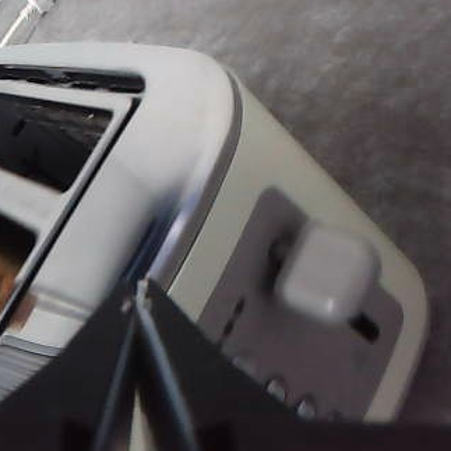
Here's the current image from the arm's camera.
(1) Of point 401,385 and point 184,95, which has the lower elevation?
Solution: point 401,385
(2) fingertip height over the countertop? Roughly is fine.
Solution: 21 cm
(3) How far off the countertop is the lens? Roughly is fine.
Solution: 30 cm
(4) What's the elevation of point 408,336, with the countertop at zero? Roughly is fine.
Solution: 4 cm
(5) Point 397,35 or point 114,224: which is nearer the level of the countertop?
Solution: point 397,35
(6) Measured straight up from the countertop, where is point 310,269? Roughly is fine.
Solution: 14 cm
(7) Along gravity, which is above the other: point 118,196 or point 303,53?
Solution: point 118,196
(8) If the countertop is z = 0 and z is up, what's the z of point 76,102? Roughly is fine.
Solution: 18 cm
